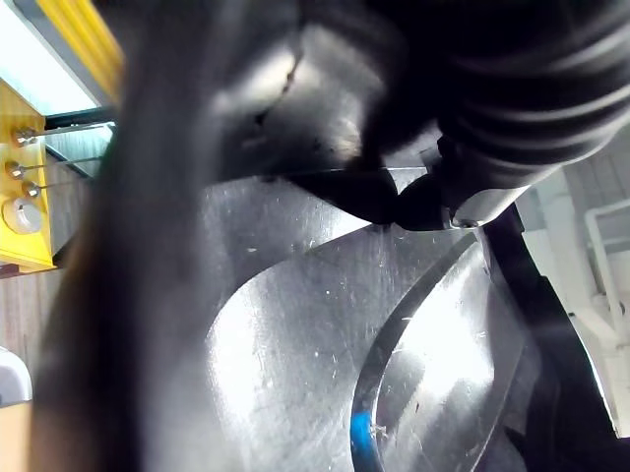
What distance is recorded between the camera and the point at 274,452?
0.068 m

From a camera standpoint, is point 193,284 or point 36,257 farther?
point 36,257

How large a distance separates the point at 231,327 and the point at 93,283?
0.108 ft

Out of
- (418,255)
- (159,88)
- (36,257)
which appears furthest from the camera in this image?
(36,257)

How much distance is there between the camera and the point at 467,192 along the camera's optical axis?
95mm

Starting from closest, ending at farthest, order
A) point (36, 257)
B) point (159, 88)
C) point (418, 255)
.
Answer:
point (159, 88) → point (418, 255) → point (36, 257)

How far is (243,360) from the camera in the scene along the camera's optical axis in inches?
3.05

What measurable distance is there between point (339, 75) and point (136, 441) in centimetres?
9.3

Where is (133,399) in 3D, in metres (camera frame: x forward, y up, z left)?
(0.066, -0.034, 0.042)

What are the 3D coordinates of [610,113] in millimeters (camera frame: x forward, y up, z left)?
(68, 31, -67)

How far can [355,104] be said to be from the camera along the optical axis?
70 mm

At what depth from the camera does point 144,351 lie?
0.233 feet

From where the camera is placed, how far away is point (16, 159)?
741 mm

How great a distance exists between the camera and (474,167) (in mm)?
89

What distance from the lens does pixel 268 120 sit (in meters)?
0.096

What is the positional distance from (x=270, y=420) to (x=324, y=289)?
0.111 ft

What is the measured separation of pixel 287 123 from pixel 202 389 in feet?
0.275

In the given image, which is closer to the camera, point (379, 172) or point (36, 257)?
point (379, 172)

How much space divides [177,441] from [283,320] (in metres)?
0.035

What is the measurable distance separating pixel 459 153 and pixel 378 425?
7.8cm

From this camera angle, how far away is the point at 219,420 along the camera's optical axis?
7.2 cm

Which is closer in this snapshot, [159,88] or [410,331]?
[159,88]

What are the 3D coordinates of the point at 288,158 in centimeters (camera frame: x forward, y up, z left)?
(10.7, 3.2, 1.2)
